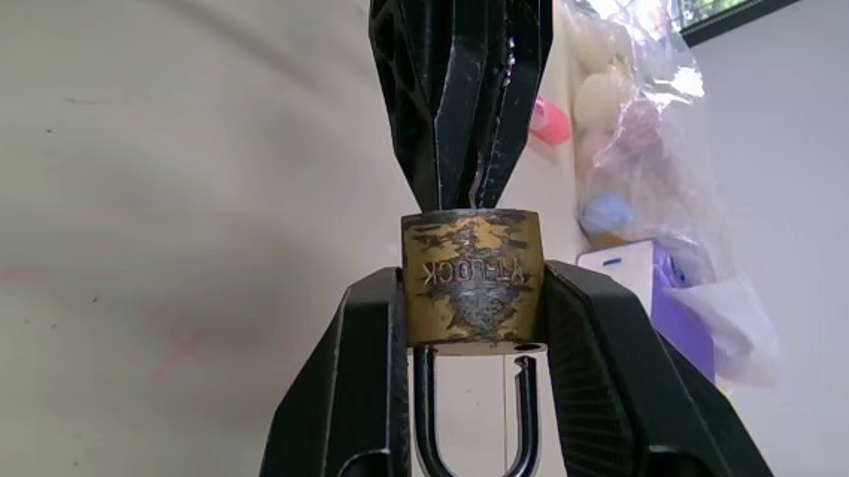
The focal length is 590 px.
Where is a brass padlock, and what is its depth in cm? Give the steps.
Location: (473, 279)
Endpoints: (403, 279), (542, 275)
Apparent size = √((542 - 403)² + (279 - 275)²) = 139 px
Actual size ≈ 2.2 cm
Distance from the camera = focal length · actual size / apparent size = 590 · 2.2 / 139 = 9.3 cm
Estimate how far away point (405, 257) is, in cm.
9.7
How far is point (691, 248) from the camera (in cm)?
48.1
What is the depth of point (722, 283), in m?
0.399
